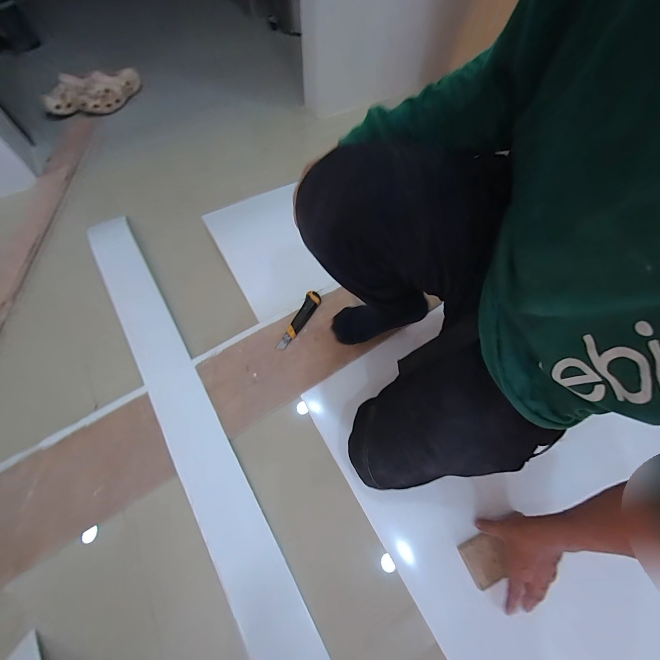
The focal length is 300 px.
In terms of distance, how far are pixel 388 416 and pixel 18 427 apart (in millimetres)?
778

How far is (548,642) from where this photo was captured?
42.75 inches

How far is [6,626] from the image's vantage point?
1.526 feet

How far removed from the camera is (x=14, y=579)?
49.2 centimetres

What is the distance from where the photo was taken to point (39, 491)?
21.92 inches

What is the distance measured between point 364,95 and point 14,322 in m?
1.349

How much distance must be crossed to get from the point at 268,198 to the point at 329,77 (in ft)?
1.810

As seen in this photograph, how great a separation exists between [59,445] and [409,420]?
0.674 m

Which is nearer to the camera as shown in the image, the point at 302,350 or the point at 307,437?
the point at 302,350

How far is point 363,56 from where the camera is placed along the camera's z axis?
1.061 m

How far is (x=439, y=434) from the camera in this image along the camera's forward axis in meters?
0.432

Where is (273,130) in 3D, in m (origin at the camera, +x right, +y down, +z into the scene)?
(-0.213, -0.760, 1.135)

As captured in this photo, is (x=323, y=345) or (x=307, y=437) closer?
(x=323, y=345)

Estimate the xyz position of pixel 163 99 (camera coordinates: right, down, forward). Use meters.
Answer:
(-0.709, -0.984, 1.274)

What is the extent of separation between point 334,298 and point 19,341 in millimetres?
743

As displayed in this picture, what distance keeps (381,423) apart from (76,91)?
150.7 cm

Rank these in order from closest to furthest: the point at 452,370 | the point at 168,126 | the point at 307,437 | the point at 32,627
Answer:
the point at 452,370 → the point at 32,627 → the point at 307,437 → the point at 168,126

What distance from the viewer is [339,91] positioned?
1128 millimetres

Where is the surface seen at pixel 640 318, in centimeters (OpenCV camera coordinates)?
(24.9, -0.9, 23.9)

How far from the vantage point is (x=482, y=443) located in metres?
0.431

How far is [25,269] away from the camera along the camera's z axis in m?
0.757

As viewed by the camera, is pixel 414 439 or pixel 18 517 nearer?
pixel 414 439

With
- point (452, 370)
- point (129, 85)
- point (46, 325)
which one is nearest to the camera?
point (452, 370)
